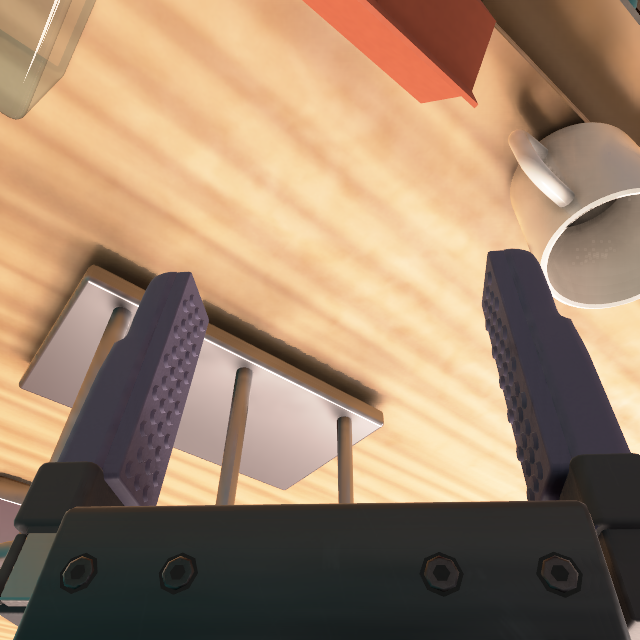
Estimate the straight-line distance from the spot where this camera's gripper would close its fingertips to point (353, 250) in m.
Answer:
0.308

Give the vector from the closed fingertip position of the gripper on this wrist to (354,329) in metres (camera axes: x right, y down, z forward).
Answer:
(0.028, 0.017, 0.367)

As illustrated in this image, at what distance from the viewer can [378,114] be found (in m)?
0.356

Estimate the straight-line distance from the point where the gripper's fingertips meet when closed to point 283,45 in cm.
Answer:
25.5

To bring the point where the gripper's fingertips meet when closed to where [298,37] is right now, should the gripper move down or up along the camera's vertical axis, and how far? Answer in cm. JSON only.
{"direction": "up", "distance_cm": 16.3}

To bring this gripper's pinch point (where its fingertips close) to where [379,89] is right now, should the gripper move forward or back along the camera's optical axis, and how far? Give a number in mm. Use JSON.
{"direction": "forward", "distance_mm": 214}

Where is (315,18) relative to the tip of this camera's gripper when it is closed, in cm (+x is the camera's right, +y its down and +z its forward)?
(-0.7, -17.0, 18.6)

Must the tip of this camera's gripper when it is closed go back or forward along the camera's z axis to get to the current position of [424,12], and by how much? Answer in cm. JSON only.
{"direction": "forward", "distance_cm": 9.0}

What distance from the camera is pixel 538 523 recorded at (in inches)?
2.53

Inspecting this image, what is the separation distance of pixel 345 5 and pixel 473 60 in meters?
0.060

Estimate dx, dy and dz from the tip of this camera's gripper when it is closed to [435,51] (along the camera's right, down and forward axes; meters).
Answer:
(0.043, -0.103, 0.091)

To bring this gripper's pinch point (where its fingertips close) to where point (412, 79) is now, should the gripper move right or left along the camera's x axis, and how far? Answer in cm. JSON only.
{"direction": "right", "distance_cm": 3.9}

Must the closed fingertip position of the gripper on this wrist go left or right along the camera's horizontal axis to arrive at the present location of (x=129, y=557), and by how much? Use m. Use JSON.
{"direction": "left", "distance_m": 0.028}

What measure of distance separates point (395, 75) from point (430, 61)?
0.050 metres

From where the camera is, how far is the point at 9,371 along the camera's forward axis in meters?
0.546

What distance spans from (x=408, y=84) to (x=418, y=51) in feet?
0.168

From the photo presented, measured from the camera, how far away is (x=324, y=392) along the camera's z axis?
0.521 m

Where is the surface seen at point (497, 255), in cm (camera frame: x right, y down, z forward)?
(3.9, -1.4, 11.8)

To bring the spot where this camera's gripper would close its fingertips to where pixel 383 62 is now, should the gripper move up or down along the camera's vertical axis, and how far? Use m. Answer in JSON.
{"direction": "up", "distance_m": 0.112}

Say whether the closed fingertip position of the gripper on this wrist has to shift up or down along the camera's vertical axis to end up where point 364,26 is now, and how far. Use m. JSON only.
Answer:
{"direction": "up", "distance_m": 0.117}
